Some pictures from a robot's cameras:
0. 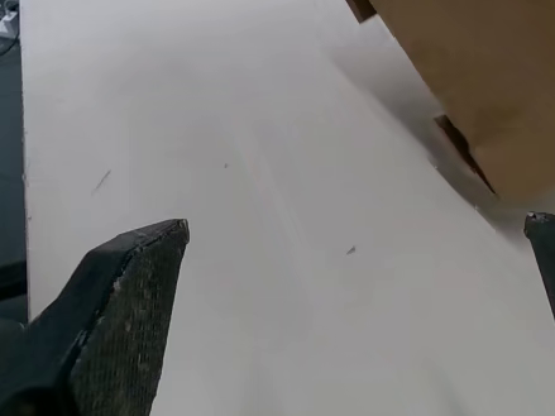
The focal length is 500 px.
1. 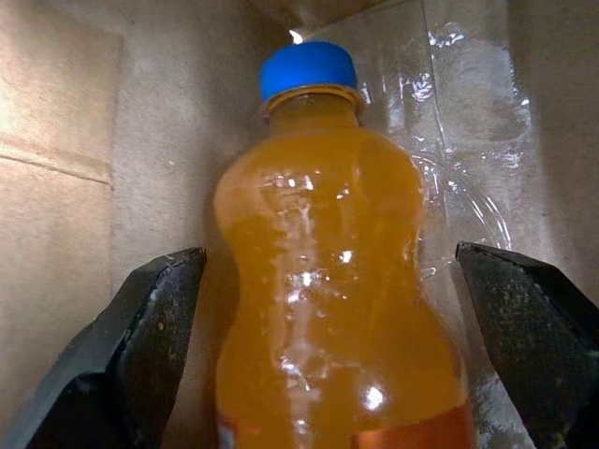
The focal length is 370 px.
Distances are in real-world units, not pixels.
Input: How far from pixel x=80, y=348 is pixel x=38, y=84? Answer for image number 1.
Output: My estimate is 64 mm.
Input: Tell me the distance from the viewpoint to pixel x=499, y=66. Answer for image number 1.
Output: The depth is 120 mm.
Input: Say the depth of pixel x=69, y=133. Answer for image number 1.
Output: I'd say 88 mm.
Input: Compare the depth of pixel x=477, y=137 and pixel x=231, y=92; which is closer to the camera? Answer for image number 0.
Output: It's pixel x=477, y=137.
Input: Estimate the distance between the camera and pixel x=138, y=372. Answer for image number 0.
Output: That's 79 mm.
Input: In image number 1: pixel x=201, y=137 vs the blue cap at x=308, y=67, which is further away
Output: Pixel x=201, y=137, by depth.
